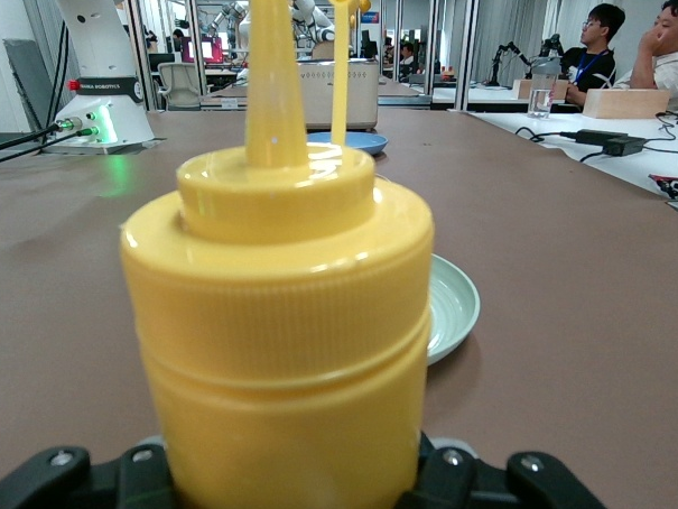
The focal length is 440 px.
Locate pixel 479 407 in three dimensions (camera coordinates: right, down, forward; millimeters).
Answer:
(85, 93, 261)

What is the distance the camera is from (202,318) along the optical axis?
7.4 cm

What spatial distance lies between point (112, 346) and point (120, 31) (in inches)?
34.14

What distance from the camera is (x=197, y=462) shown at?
0.284 feet

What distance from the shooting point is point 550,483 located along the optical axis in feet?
0.303

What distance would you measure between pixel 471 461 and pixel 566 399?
19.6 centimetres

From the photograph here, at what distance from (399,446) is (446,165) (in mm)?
799

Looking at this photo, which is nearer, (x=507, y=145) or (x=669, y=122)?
(x=507, y=145)

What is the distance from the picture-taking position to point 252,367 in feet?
0.249

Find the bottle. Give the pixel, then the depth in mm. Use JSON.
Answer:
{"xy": [280, 321], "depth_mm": 73}

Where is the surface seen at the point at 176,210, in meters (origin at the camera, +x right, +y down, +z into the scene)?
(-0.034, -0.009, 0.091)

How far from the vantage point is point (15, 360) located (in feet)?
0.996

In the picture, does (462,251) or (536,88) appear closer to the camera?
(462,251)

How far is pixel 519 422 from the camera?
250 mm

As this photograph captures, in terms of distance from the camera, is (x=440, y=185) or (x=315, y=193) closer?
(x=315, y=193)

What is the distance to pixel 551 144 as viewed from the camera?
3.538ft

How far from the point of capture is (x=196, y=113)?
62.05 inches

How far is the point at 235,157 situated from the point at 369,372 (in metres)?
0.050
